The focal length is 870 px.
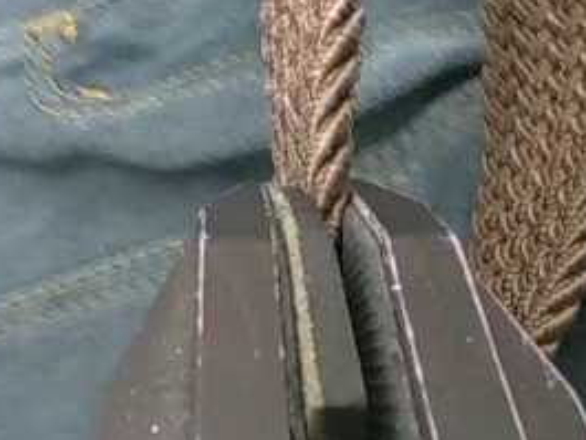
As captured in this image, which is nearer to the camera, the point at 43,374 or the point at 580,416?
the point at 580,416

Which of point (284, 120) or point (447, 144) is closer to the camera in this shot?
point (284, 120)

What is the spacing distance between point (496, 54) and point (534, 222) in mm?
36

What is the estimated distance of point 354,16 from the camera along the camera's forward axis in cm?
9.0

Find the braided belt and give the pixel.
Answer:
[312,3]

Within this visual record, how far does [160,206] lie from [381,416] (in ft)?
0.469

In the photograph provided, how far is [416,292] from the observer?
7.1 centimetres

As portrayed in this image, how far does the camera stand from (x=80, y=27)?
0.751 ft

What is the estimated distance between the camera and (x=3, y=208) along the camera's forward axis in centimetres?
22.2

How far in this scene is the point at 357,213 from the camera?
3.25 inches

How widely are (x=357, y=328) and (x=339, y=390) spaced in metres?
0.011

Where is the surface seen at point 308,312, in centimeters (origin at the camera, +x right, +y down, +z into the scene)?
(0.1, 0.7, 7.1)

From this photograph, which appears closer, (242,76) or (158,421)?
(158,421)

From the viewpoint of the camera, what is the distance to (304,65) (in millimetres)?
95

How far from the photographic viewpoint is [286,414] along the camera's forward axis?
62mm

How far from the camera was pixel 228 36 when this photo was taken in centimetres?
20.7

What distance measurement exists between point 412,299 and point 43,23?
0.194 m

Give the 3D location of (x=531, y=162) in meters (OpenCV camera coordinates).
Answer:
(0.034, -0.008, 0.126)
